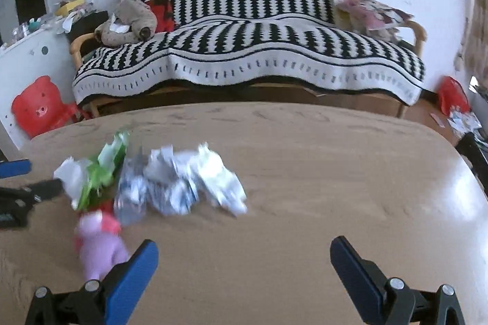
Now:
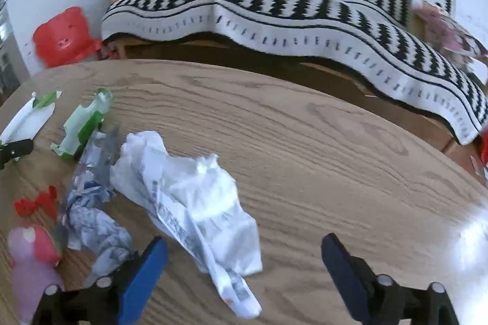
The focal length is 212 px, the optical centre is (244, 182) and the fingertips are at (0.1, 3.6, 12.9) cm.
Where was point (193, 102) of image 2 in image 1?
[183, 130]
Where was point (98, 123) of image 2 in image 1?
[124, 153]
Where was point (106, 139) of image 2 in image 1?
[134, 158]
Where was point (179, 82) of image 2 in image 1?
[168, 119]
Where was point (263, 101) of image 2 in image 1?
[235, 118]
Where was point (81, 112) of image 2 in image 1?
[108, 149]
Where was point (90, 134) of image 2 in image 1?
[120, 160]
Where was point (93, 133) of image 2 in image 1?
[125, 158]
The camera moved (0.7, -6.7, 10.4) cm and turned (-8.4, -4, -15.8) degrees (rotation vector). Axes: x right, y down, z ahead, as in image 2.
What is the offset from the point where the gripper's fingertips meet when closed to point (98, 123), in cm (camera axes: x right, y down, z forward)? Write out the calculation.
Match in image 1: (124, 153)
Lens distortion: too large to triangulate
Depth by eye ≈ 15.7 cm
Right of the camera ≈ -13.6 cm
Down from the camera ≈ -5.4 cm
From the fingertips = (right, down, depth) - fingertips = (-13.6, -5.4, 15.7) - (0.1, 3.6, 12.9) = (-13.7, -9.0, 2.8) cm
Between the fingers? no
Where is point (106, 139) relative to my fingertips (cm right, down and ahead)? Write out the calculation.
Match in image 1: (134, 158)
Lens distortion: too large to triangulate
Depth by eye ≈ 14.7 cm
Right of the camera ≈ -11.6 cm
Down from the camera ≈ -3.6 cm
From the fingertips = (right, down, depth) - fingertips = (-11.6, -3.6, 14.7) - (0.1, 3.6, 12.9) = (-11.7, -7.2, 1.8) cm
Between the fingers? no
